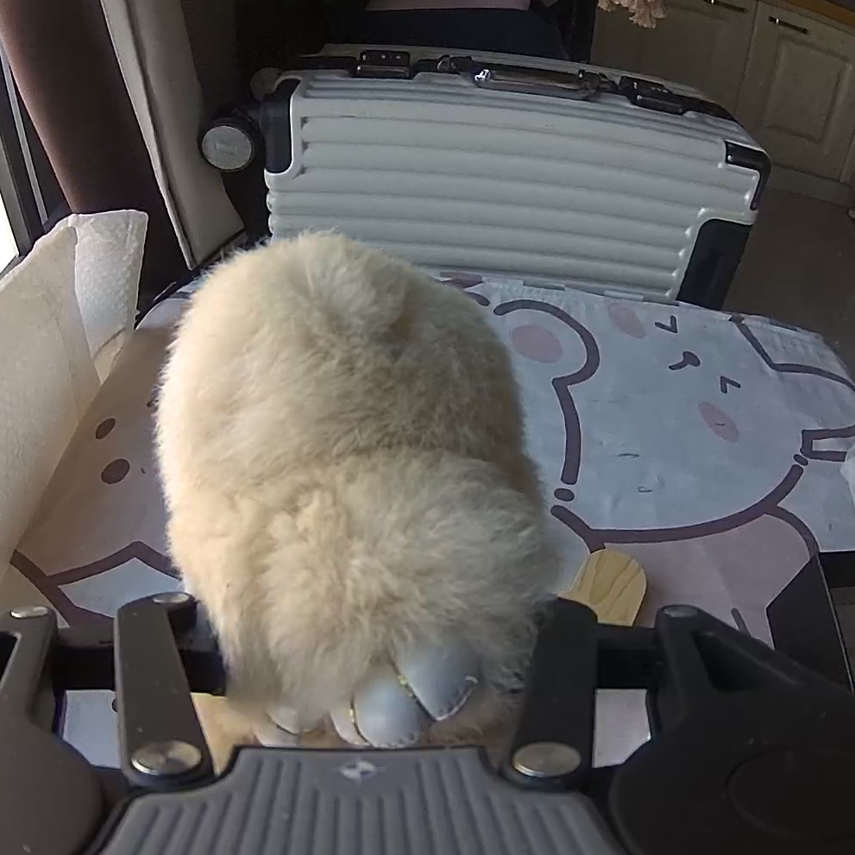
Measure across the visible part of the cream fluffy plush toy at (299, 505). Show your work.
True size: about 6.6 cm
Opposite edges: (169, 535), (525, 455)
Size in the image = sqrt((525 - 169)^2 + (535 - 455)^2) = 365 px
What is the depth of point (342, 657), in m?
0.09
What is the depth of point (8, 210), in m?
0.55
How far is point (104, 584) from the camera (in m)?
0.40
